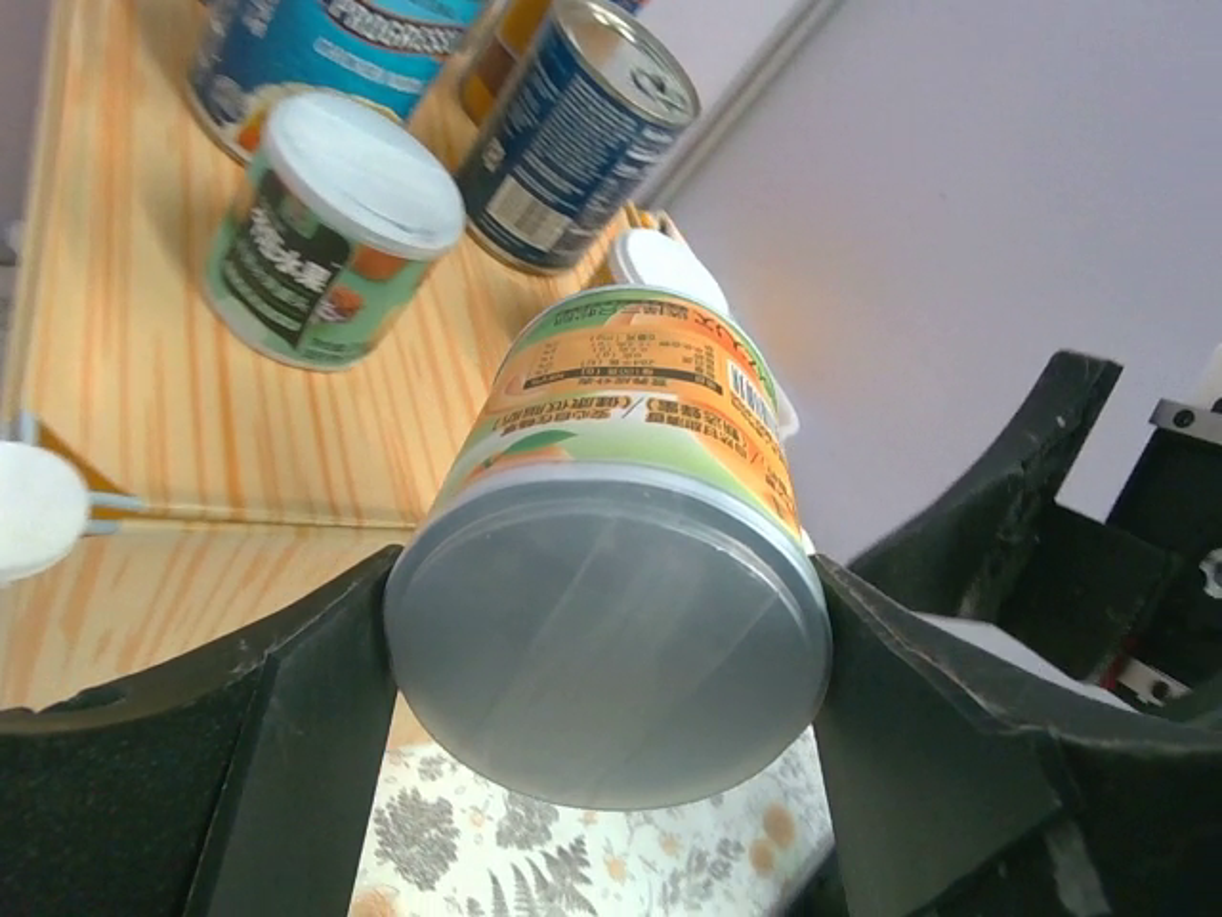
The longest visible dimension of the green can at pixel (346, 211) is 9.3 centimeters.
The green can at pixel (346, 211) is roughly 6.3 centimeters across.
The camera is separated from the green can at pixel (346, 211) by 22.3 centimeters.
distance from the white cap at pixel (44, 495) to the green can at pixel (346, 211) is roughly 11.2 centimeters
